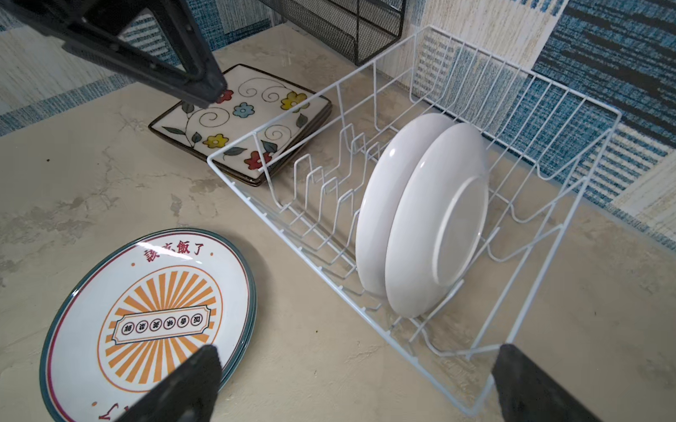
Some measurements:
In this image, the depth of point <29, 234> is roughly 41.2 cm.
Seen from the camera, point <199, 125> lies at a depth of 47.5 cm.
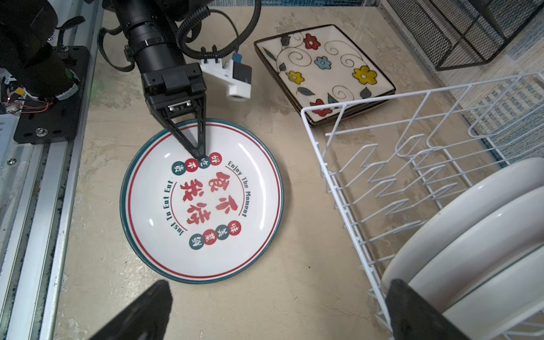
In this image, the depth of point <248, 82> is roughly 33.3 cm.
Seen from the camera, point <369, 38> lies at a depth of 57.4 cm.
